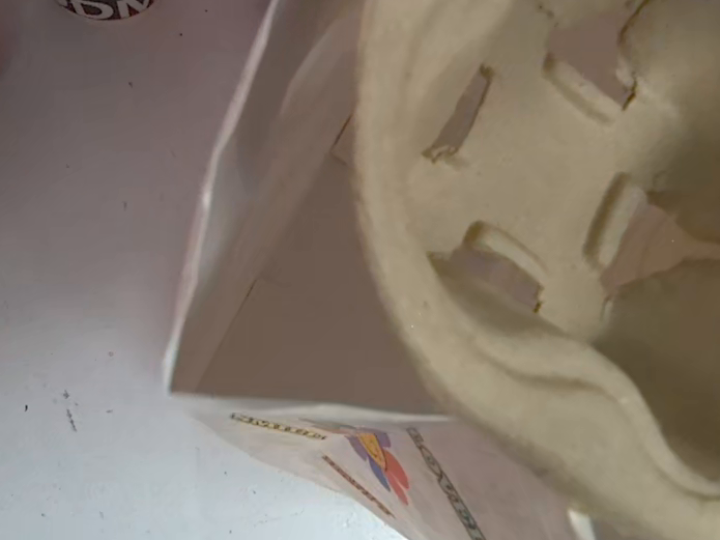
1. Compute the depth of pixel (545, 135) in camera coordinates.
0.144 m
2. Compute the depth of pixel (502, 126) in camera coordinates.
0.141 m
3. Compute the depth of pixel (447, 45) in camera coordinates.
0.096 m
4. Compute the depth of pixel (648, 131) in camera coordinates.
0.148 m
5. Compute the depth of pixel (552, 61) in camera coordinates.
0.142 m
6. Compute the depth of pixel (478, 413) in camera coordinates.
0.090 m
